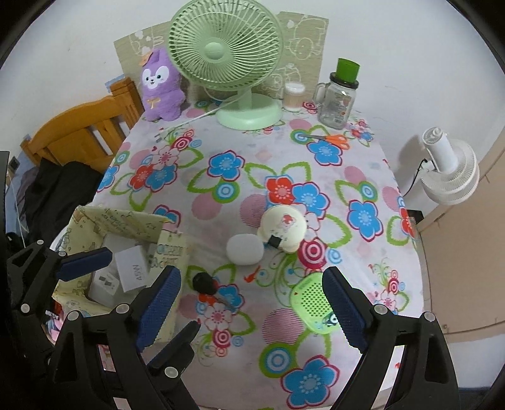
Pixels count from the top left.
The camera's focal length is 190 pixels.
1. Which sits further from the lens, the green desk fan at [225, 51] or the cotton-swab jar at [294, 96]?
Measured from the camera, the farther of the cotton-swab jar at [294, 96] and the green desk fan at [225, 51] is the cotton-swab jar.
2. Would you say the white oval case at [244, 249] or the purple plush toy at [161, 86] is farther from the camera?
Of the white oval case at [244, 249] and the purple plush toy at [161, 86], the camera is farther from the purple plush toy.
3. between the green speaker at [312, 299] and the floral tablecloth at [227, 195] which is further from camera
Of the green speaker at [312, 299] and the floral tablecloth at [227, 195], the one with the larger depth is the floral tablecloth.
